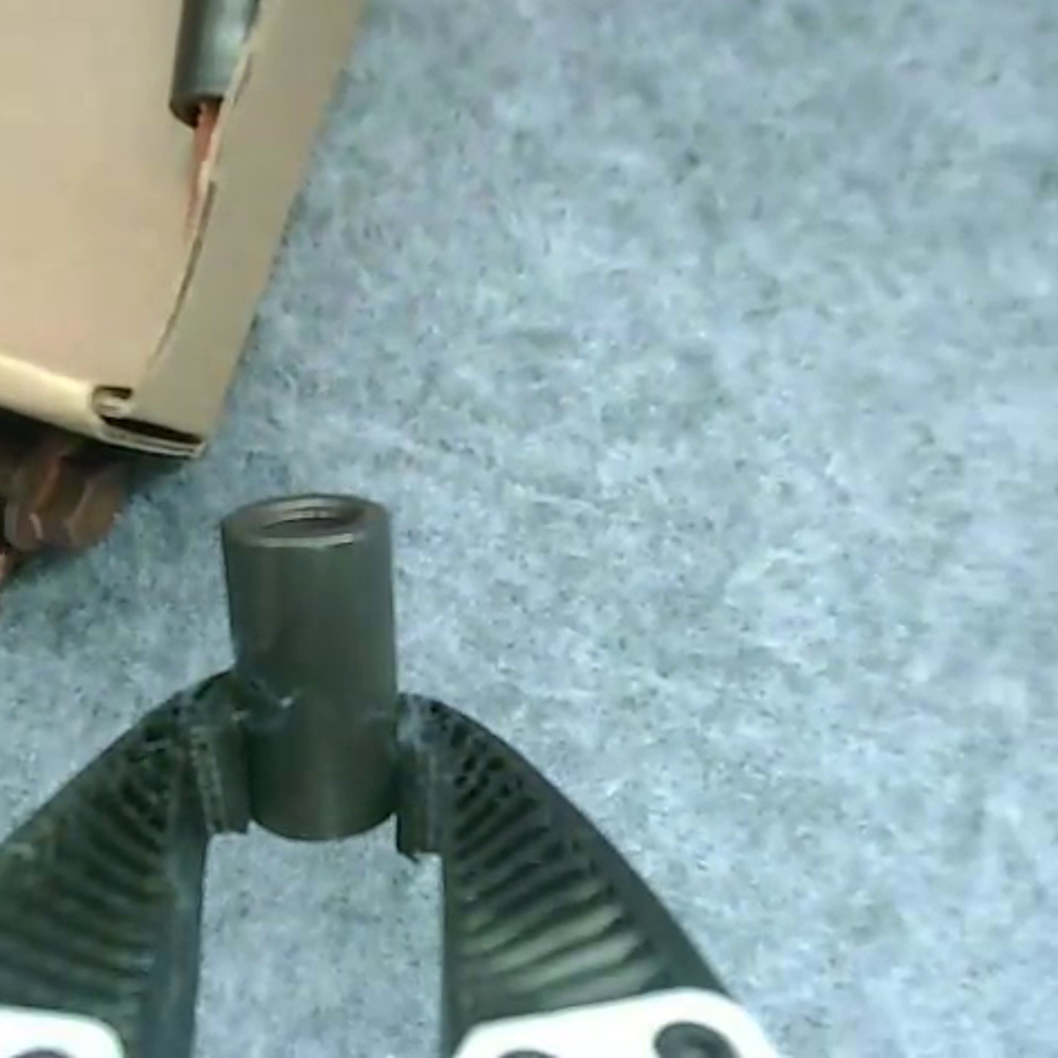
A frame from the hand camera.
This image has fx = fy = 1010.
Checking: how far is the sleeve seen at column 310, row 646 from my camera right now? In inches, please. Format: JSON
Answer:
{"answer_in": 4.2}
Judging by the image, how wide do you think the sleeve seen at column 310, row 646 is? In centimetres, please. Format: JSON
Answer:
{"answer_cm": 1.8}
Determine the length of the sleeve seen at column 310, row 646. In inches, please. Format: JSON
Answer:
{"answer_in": 1.5}
